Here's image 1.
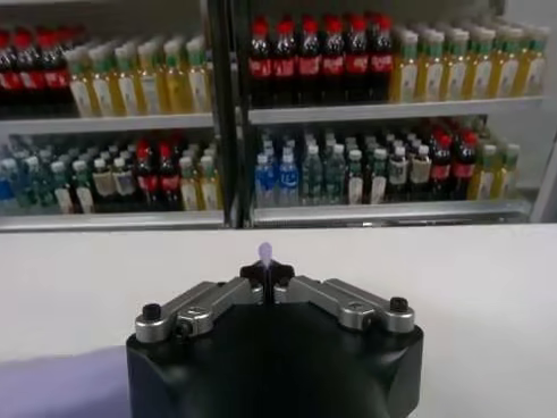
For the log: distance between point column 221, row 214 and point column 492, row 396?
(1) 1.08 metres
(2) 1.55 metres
1
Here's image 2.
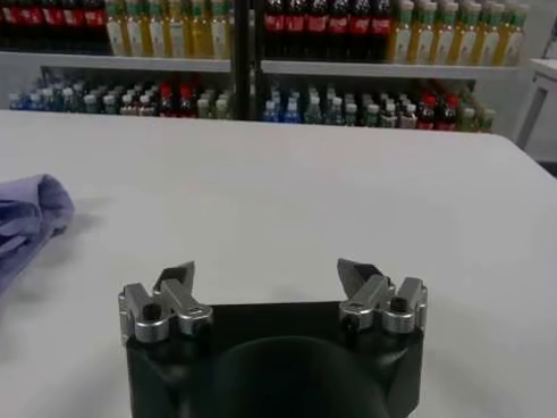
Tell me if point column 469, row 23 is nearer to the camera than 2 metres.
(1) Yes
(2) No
1
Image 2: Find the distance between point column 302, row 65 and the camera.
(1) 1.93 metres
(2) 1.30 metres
2
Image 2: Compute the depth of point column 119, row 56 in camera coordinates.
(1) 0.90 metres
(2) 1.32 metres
2
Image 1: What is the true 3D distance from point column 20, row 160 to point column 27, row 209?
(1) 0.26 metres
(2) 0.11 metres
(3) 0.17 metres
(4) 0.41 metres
3
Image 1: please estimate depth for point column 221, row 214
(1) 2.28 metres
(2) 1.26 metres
2
